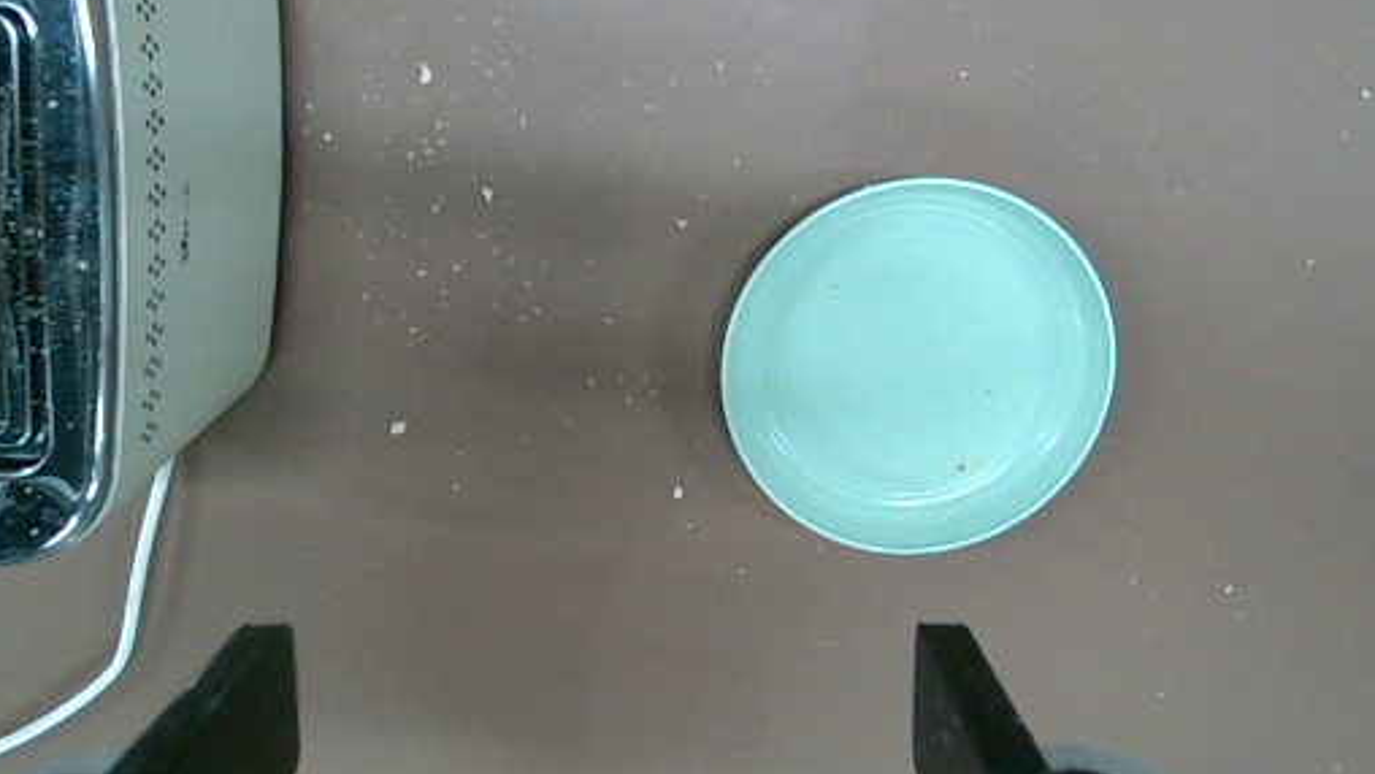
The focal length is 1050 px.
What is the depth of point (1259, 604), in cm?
58.2
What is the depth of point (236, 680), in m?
0.131
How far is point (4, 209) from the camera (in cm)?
33.8
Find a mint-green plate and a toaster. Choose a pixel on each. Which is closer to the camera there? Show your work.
Mint-green plate: pixel (921, 345), depth ≈ 53.9 cm
Toaster: pixel (44, 41), depth ≈ 32.7 cm
Compare the depths: 32.7 < 53.9
Closer: toaster
